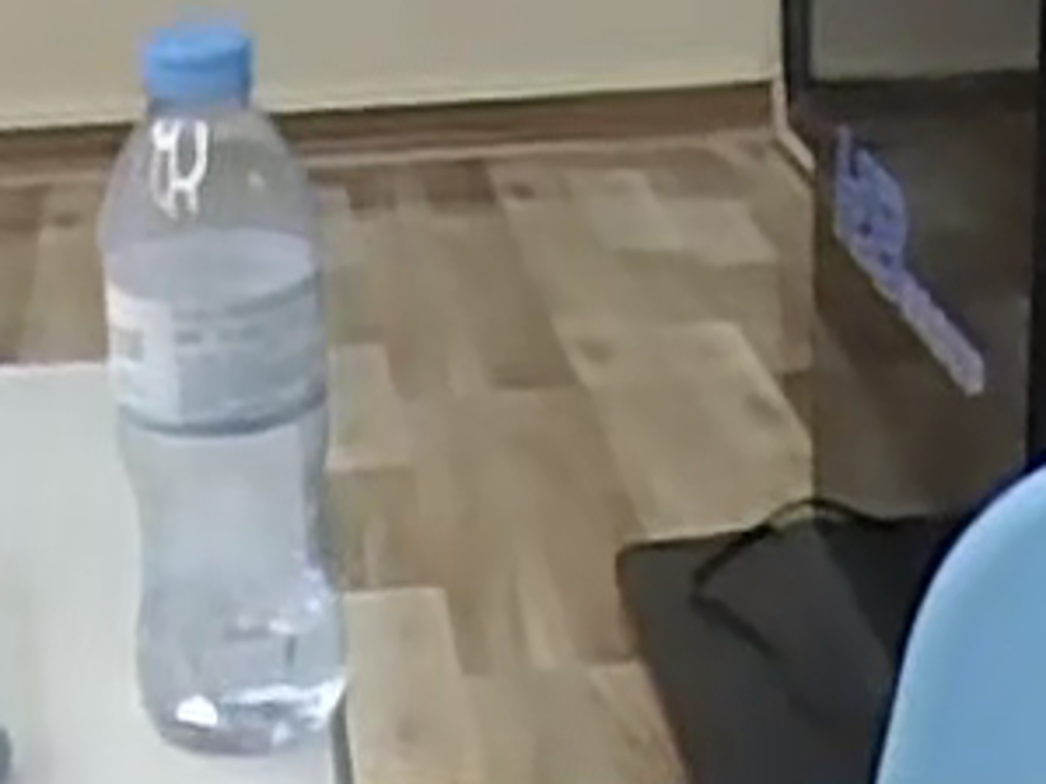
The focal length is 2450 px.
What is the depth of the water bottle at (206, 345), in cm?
73.0
